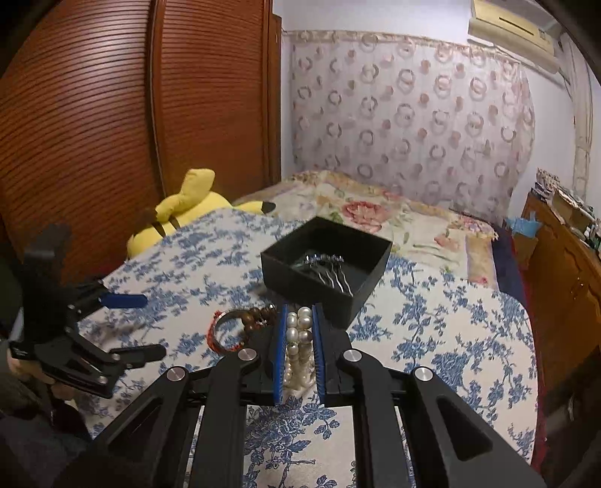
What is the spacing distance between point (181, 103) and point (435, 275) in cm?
103.6

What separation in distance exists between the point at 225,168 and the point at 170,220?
0.555m

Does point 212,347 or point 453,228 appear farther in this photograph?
point 453,228

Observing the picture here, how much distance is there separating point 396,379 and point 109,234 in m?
0.977

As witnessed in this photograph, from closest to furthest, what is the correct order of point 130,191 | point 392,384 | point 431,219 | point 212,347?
1. point 392,384
2. point 212,347
3. point 130,191
4. point 431,219

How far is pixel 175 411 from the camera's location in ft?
0.159

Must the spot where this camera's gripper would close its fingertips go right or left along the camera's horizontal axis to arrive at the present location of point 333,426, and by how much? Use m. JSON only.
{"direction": "right", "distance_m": 0.029}

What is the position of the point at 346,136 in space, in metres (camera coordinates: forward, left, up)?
(1.916, -0.430, 1.077)

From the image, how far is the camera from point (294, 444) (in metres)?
0.149

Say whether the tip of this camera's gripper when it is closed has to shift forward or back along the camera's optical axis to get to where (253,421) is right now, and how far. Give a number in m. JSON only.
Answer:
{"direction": "forward", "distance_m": 0.038}

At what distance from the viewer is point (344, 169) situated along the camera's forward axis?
2.099m

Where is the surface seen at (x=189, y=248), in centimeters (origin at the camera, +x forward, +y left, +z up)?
(38.9, 20.0, 0.9)

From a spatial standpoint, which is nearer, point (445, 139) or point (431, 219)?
point (431, 219)

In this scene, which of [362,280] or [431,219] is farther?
[431,219]

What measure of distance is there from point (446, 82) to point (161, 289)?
219.7 centimetres

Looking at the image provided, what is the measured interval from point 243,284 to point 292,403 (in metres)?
0.179

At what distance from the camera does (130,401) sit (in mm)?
156

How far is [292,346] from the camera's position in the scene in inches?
4.53

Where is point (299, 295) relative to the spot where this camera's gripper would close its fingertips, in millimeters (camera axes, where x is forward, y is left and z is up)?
(142, 1, -13)

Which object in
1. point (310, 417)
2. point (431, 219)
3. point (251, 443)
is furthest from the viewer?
point (431, 219)

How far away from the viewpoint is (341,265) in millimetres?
344

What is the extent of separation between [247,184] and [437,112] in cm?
162.9

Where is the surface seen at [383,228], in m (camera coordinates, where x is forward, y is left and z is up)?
(1.010, -0.384, 0.115)

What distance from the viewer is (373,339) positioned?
24.1 cm

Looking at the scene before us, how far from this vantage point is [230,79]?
2.856ft

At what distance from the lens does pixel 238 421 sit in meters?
0.051

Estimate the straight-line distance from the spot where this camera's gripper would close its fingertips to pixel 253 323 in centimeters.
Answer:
12.4
